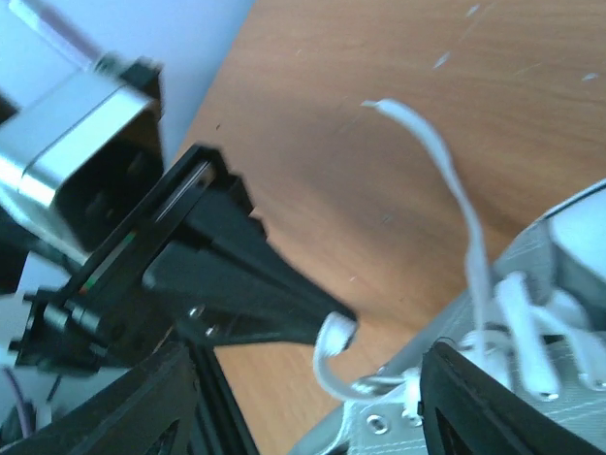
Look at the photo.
**What depth does the camera see the spot at pixel (516, 136) at in cm? No need to be exact.**
approx. 22 centimetres

**Which one is less deep in the scene, the spot at pixel (342, 227) or the spot at pixel (162, 317)?**
the spot at pixel (162, 317)

**Does the camera see the spot at pixel (162, 243) at a greater distance than the spot at pixel (462, 227)? Answer yes or no.**
no

**If I'm looking through this camera, how far away is the spot at pixel (186, 282) in cm? No need to be exact.**
approx. 14 centimetres

**Is the gap between the camera and the spot at pixel (188, 174) smaller than 10 centimetres? Answer yes or no.**
no

**Calculate the distance from the spot at pixel (188, 174) to the spot at pixel (186, 282). In cm, please. No need to be exact.**
approx. 6 centimetres

**Distance, the spot at pixel (342, 227) to the spot at pixel (162, 317) in cm? No need to be exact.**
approx. 17 centimetres

**Kindly provide the distance between the spot at pixel (162, 243) and the spot at pixel (516, 136). In cm, please. No need to be exact.**
approx. 20 centimetres

